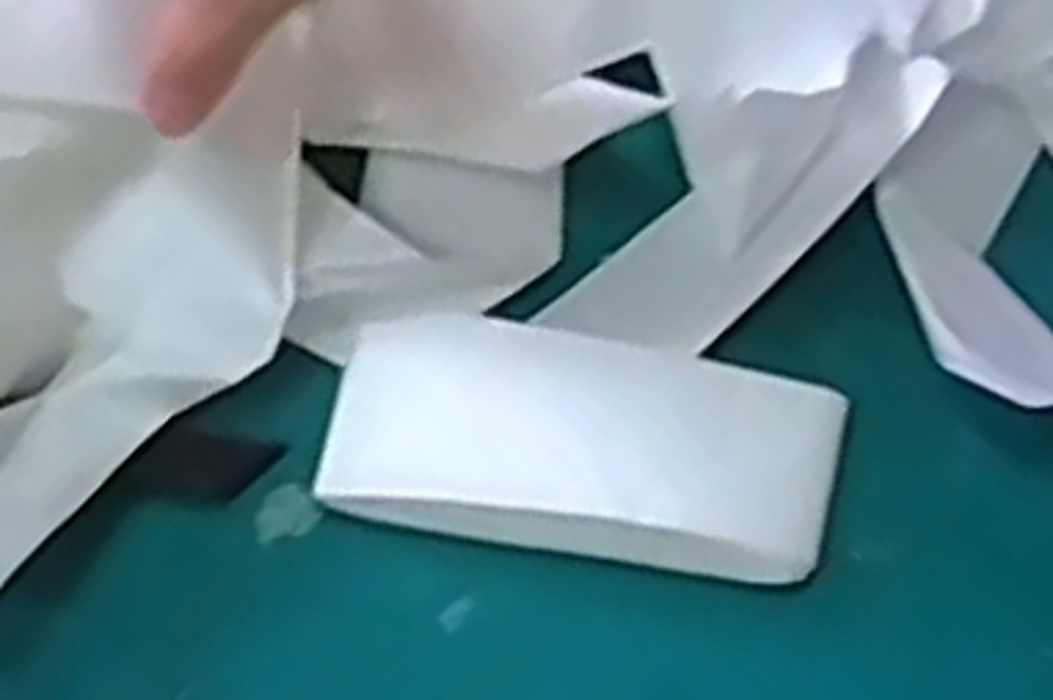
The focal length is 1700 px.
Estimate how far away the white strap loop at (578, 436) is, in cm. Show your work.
Opposite edges: (332, 405), (834, 495)
Actual size ≈ 12.0 cm
Size in the image = √((834 − 332)² + (495 − 405)²) = 510 px
Depth = focal length × actual size ÷ size in the image = 1700 × 12.0 ÷ 510 = 40.0 cm
